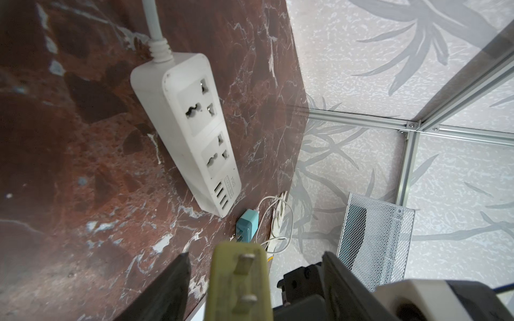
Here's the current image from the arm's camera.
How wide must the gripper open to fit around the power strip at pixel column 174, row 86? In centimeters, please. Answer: For the power strip at pixel column 174, row 86, the width is 5.6 cm.
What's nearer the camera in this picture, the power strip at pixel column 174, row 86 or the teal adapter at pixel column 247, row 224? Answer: Measured from the camera, the closer of the power strip at pixel column 174, row 86 and the teal adapter at pixel column 247, row 224 is the power strip.
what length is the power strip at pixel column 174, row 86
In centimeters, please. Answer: The true length of the power strip at pixel column 174, row 86, not its pixel size, is 15.5 cm.
